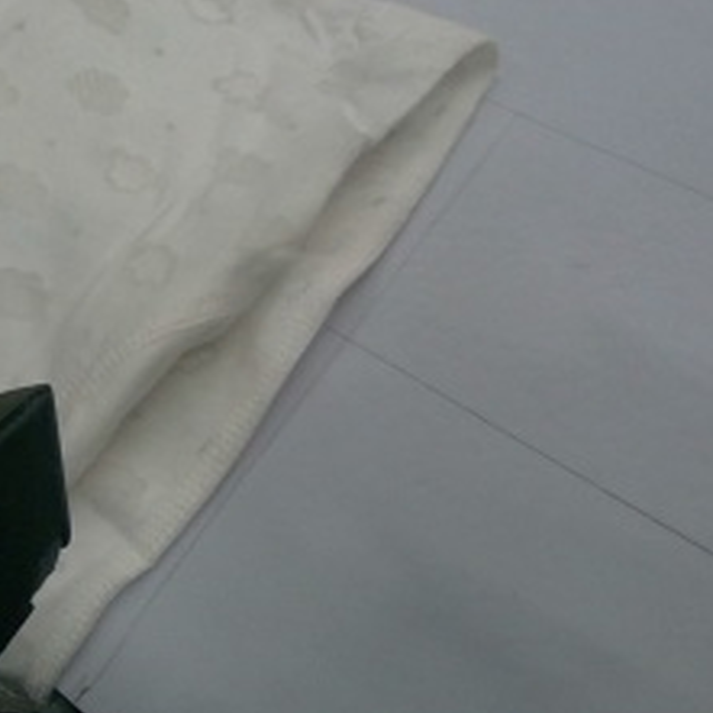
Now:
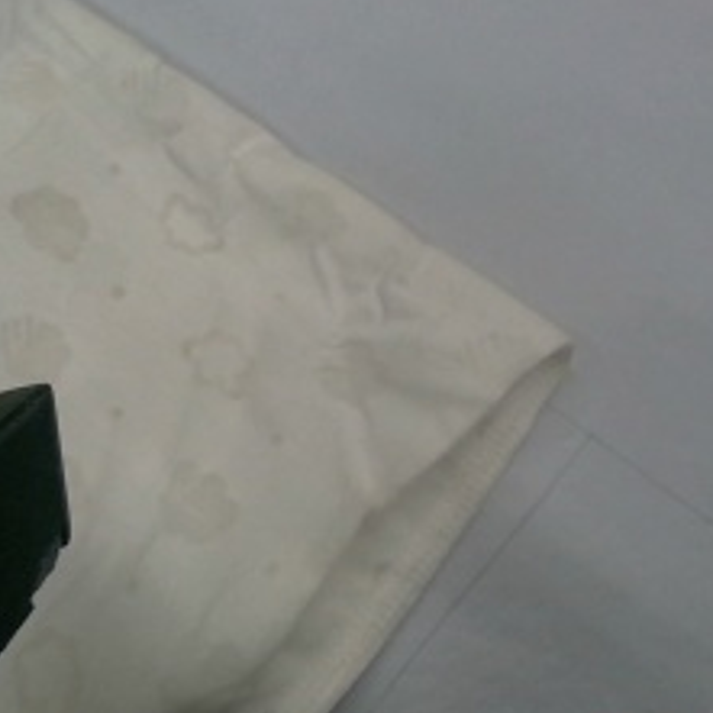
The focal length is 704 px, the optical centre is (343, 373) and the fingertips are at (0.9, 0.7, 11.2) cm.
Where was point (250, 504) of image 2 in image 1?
[279, 164]
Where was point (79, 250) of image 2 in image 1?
[125, 25]
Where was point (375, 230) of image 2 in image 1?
out of view
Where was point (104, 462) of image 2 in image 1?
[166, 154]
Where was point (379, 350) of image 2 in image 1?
[360, 62]
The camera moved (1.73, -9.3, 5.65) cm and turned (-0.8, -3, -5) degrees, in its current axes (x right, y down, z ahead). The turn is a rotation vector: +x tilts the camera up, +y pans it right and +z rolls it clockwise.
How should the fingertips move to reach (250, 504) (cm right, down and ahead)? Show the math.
In image 1: (279, 164)
Lens distortion: small
Without the rotation = (279, 164) rotated by (0.8, 3, 5) degrees = (335, 151)
Parallax in y = 151 − 504 = -353 px
Pixels from centre = 151 − 373 = -222 px
Depth = (focal length × move down − pixels from centre × move ahead) ÷ parallax = (704 × (-9.3) − (-222) × 5.65) ÷ (-353) = (-6547.2 − (-1254.3)) ÷ (-353) = -5292.9 ÷ (-353) = 15.0 cm
Right of the camera = (x − centre x) × depth ÷ focal length = (250 − 343) × 15.0 ÷ 704 = -2.0 cm
Down from the camera = (y − centre y) × depth ÷ focal length = (504 − 373) × 15.0 ÷ 704 = 2.8 cm
Offset = (right, down, depth) − fingertips = (-2.0, 2.8, 15.0) − (0.9, 0.7, 11.2) = (-2.9, 2.1, 3.8) cm
Between the fingers? no
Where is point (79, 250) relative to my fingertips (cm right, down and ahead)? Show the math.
In image 1: (125, 25)
Lens distortion: small
Without the rotation = (125, 25) rotated by (0.8, 3, 5) degrees = (195, 2)
Parallax in y = 2 − 250 = -248 px
Pixels from centre = 2 − 373 = -371 px
Depth = (focal length × move down − pixels from centre × move ahead) ÷ parallax = (704 × (-9.3) − (-371) × 5.65) ÷ (-248) = (-6547.2 − (-2096.15)) ÷ (-248) = -4451.05 ÷ (-248) = 17.9 cm
Right of the camera = (x − centre x) × depth ÷ focal length = (79 − 343) × 17.9 ÷ 704 = -6.7 cm
Down from the camera = (y − centre y) × depth ÷ focal length = (250 − 373) × 17.9 ÷ 704 = -3.1 cm
Offset = (right, down, depth) − fingertips = (-6.7, -3.1, 17.9) − (0.9, 0.7, 11.2) = (-7.6, -3.8, 6.7) cm
Between the fingers? no
